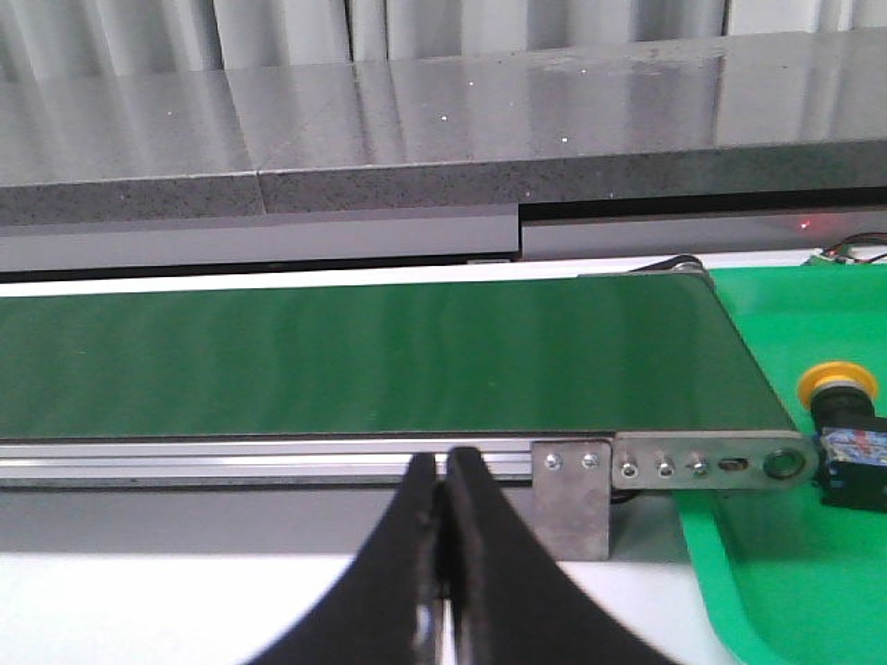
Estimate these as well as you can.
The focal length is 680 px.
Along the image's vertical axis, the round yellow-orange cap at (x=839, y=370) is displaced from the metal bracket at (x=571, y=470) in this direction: up.
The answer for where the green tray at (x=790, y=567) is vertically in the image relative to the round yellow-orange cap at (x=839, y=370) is down.
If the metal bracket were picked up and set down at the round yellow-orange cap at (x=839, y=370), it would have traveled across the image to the right.
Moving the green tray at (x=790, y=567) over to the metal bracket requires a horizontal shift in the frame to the left.
